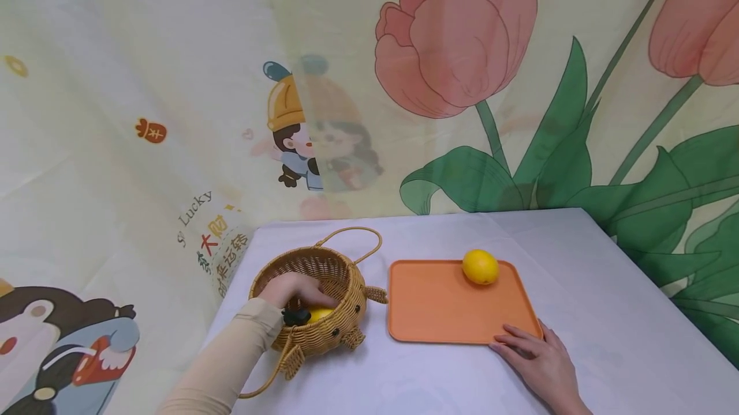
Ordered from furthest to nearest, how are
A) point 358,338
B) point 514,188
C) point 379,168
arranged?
1. point 514,188
2. point 379,168
3. point 358,338

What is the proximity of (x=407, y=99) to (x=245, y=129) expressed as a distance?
1.221ft

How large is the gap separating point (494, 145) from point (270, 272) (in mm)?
623

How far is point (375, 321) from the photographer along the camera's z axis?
58.7 centimetres

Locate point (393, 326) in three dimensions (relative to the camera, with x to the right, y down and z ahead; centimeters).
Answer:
(4.8, 27.9, 57.3)

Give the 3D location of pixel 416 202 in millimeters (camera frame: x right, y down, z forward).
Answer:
(133, -18, 791)

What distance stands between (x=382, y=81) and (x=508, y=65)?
24.7cm

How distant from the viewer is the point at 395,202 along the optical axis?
79.7 centimetres

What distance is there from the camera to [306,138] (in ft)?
2.08

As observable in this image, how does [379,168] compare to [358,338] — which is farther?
[379,168]

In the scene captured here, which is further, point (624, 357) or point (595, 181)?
point (595, 181)

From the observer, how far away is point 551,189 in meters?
0.77

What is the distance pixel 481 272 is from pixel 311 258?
0.40m

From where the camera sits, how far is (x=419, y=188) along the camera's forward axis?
2.456 feet

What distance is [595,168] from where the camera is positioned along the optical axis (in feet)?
2.33

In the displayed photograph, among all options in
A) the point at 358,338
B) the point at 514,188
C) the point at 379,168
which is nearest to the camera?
the point at 358,338

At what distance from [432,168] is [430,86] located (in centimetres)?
22.6

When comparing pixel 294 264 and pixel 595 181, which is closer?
pixel 294 264

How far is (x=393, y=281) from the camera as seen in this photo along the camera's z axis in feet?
2.15

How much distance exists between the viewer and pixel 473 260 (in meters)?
0.62

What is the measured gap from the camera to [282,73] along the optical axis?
1.749 ft

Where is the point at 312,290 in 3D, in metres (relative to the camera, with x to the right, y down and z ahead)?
(-0.109, 0.172, 0.508)

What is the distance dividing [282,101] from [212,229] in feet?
1.45
